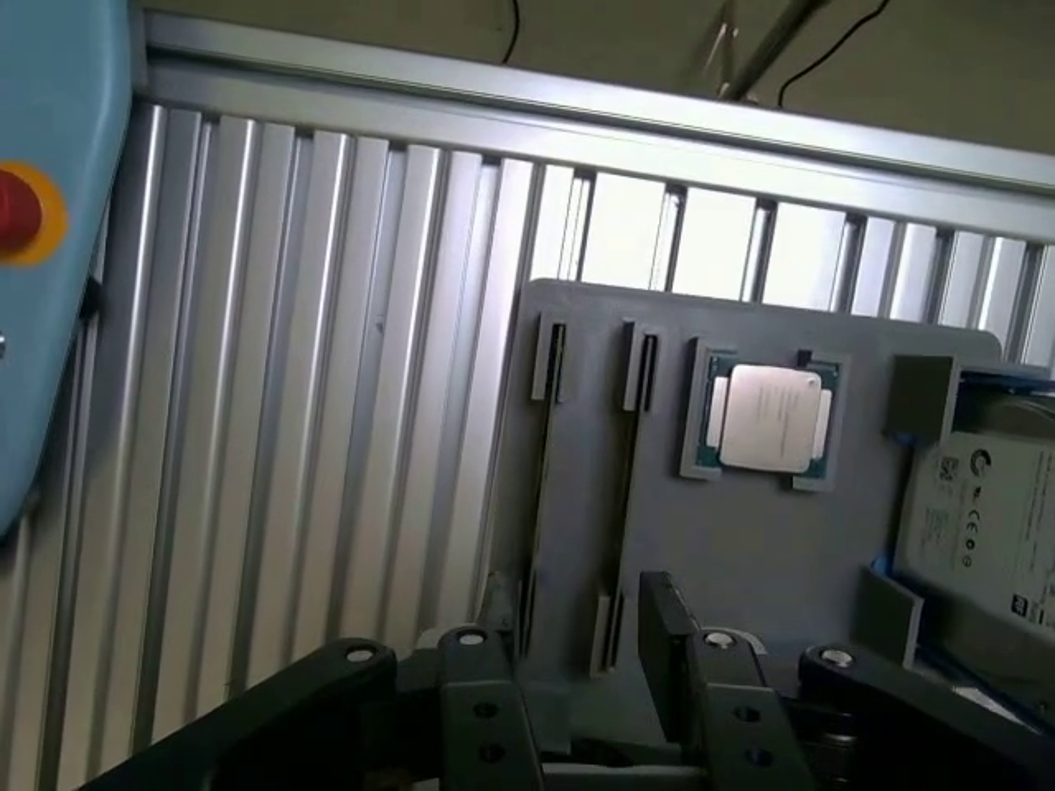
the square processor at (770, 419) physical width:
4.7 cm
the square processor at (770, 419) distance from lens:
26.3 cm
